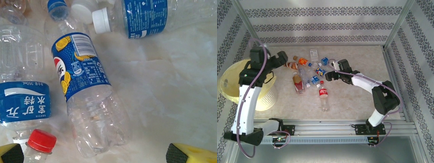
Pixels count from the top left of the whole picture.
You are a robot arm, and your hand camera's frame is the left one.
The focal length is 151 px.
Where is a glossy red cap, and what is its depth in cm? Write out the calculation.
Location: (41, 139)
Edge pixels: (29, 136), (53, 147)
Apparent size = sqrt((53 - 29)**2 + (147 - 136)**2) = 26 px
True size ~ 2.9 cm
Depth = focal length * true size / apparent size = 151 * 2.9 / 26 = 16.8 cm
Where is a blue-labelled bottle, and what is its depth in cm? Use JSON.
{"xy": [83, 73], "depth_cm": 15.8}
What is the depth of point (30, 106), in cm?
17.4
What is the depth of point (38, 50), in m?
0.20
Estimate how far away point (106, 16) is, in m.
0.19
